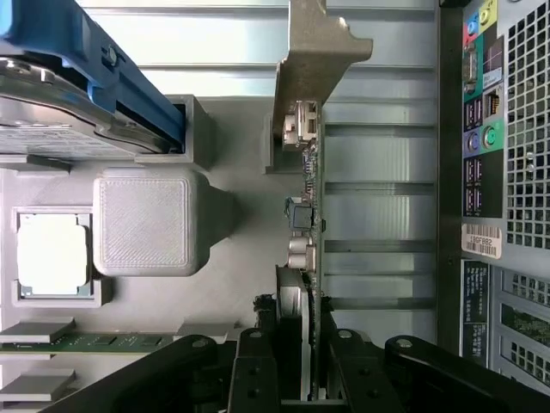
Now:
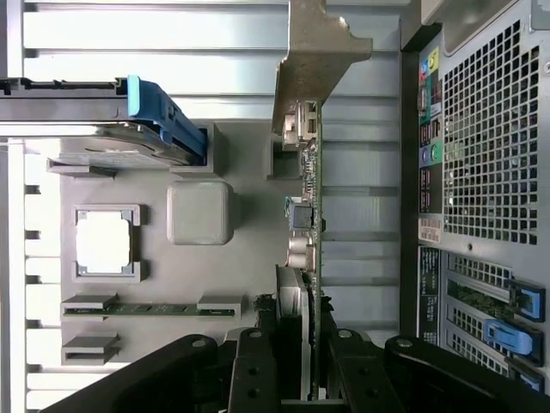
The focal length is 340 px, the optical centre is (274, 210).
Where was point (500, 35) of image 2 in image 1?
out of view
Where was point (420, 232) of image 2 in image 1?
[465, 242]
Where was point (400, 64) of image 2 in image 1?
[438, 25]
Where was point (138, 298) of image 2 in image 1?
[101, 326]
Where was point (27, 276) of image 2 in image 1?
out of view
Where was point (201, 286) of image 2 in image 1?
[182, 308]
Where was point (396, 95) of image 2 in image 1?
[432, 66]
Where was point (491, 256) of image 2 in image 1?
out of view
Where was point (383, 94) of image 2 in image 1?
[415, 65]
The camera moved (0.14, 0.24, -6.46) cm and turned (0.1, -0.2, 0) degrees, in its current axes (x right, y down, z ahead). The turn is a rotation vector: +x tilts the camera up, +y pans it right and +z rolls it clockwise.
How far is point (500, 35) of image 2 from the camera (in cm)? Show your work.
Same point in image 1: out of view, so can't triangulate
Depth by eye ≈ 18.1 cm
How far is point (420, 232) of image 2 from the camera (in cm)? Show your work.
Same point in image 1: (465, 242)
Lens distortion: small
Corrected for the turn = (465, 242) rotated by (-0.1, 0.2, 0) degrees = (467, 243)
Shift in x = 467 - 420 = 47 px
Pixels from centre = 467 - 274 = 193 px
Depth = (focal length · move right - pixels from centre · move ahead) / shift = (340 · 0.14 - 193 · (-6.46)) / 47 = (47.6 - (-1246.78)) / 47 = 1294.38 / 47 = 27.5 cm
